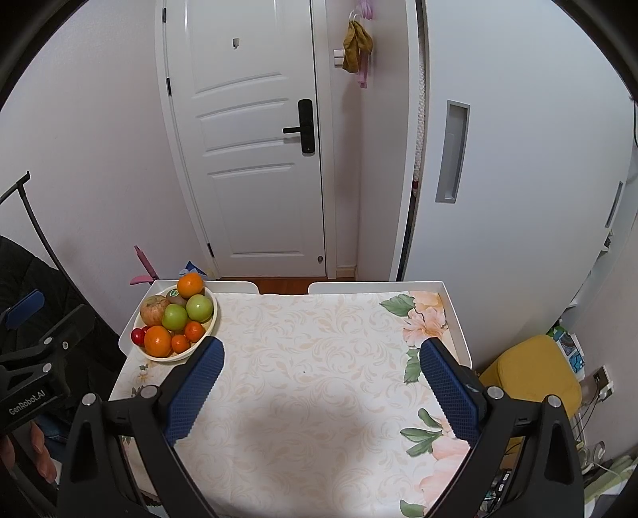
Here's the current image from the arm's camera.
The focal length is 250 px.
Going straight from the surface at column 225, row 229 to the surface at column 239, row 304 covers 106.9 cm.
The actual distance between the surface at column 276, row 136 and the surface at column 230, row 420 is close to 116.0 cm.
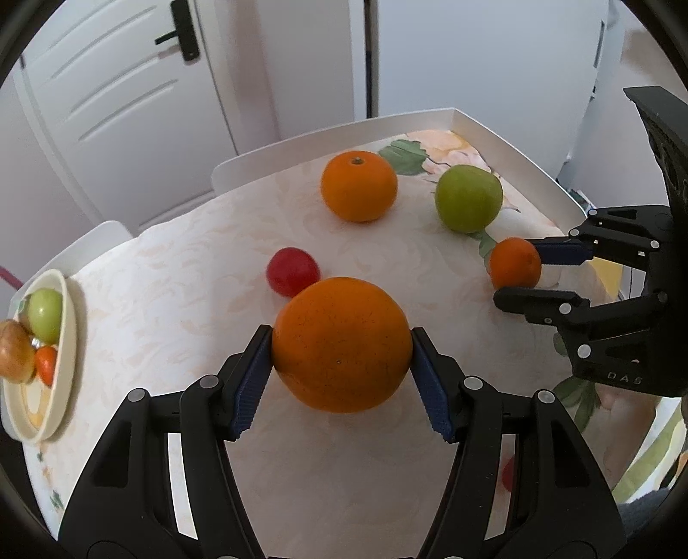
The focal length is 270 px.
Going straight from the surface at column 312, row 474 to the surface at column 378, row 233 covers 16.5 cm.
The actual distance between the surface at column 552, row 212 and the surface at column 157, row 92 is close to 114.9 cm.
